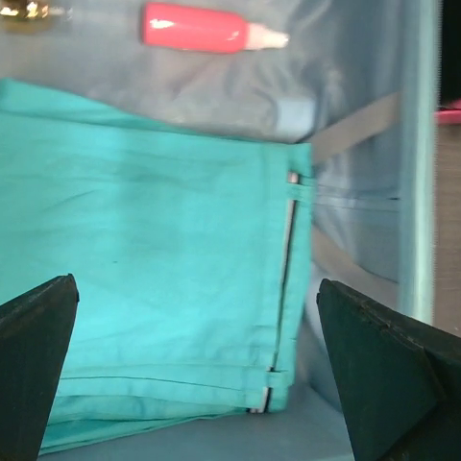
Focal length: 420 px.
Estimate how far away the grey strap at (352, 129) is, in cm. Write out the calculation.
True size ≈ 7.5 cm
Opposite edges: (312, 150), (399, 105)
Size in pixels = √((399 − 312)² + (150 − 105)²) = 98 px
Distance = focal length × true size ÷ size in pixels = 420 × 7.5 ÷ 98 = 32.1 cm
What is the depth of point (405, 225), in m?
0.303
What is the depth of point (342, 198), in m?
0.359
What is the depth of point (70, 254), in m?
0.298
